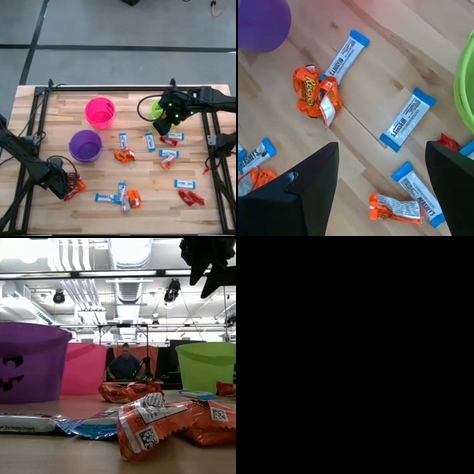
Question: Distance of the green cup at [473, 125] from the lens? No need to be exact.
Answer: 18 cm

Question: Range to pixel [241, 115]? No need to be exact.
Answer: 42 cm

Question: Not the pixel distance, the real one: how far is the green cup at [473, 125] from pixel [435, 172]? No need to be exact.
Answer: 11 cm

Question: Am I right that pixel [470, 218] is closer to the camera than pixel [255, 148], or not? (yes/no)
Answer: Yes

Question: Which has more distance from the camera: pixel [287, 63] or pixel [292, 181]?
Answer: Pixel [287, 63]

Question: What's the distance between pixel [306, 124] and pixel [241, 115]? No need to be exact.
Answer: 14 cm

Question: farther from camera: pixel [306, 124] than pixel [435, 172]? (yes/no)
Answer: Yes

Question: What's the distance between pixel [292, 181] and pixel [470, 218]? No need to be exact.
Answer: 6 cm

